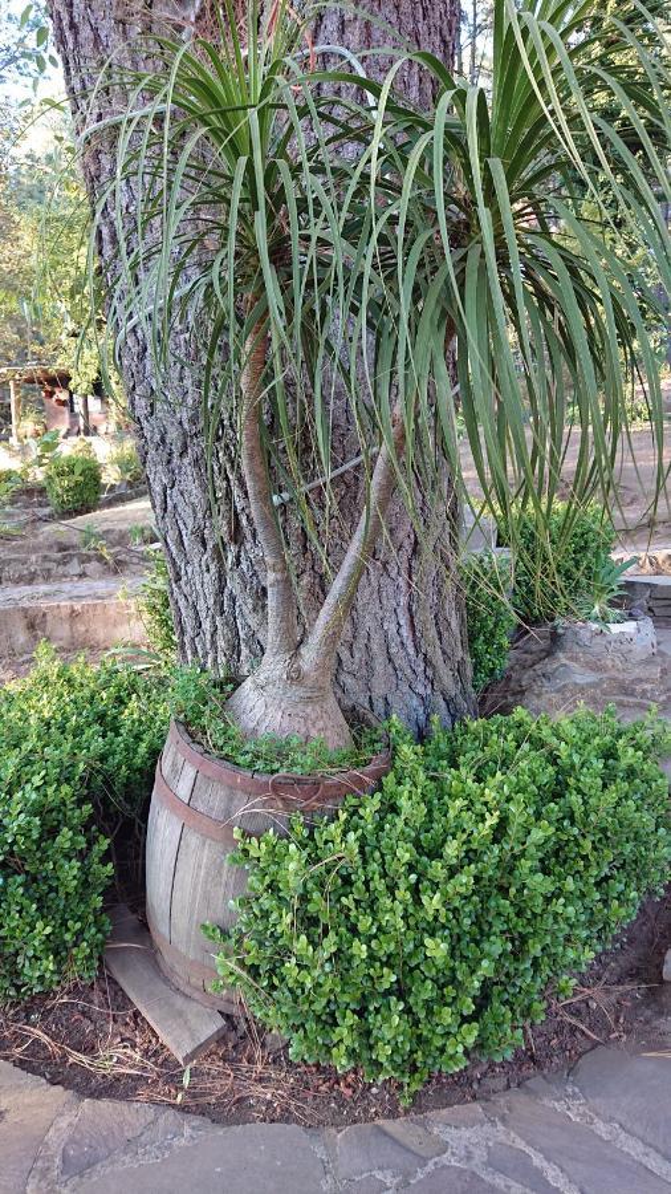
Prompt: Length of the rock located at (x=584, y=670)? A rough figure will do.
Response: About 0.7 m.

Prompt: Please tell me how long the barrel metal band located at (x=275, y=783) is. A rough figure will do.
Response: 0.5 m or so.

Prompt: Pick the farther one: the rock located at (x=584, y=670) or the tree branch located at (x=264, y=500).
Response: The rock lies farther out.

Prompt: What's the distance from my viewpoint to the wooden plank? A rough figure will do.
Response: 2.8 m.

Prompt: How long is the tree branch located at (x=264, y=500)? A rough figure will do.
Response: 0.9 m.

